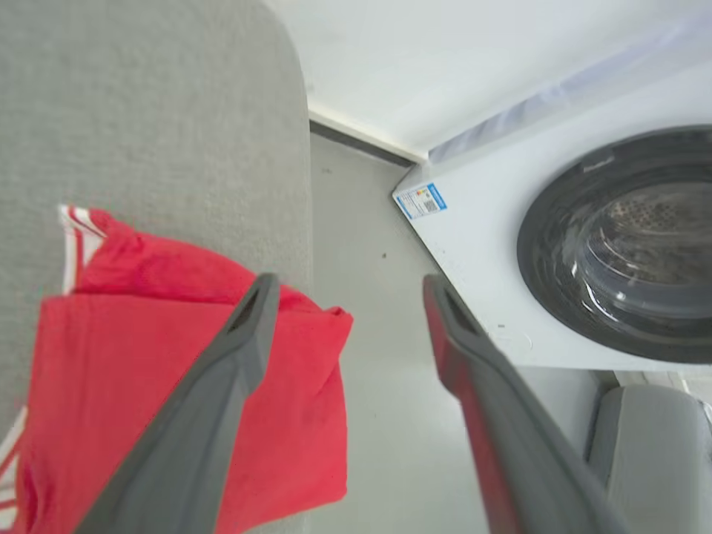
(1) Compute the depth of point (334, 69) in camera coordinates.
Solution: 58.8 centimeters.
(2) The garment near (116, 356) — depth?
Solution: 16.2 centimeters.
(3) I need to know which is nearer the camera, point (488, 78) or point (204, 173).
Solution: Point (204, 173).
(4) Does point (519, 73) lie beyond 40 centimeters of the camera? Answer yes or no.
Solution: Yes.
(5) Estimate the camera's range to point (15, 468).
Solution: 14.8 centimeters.
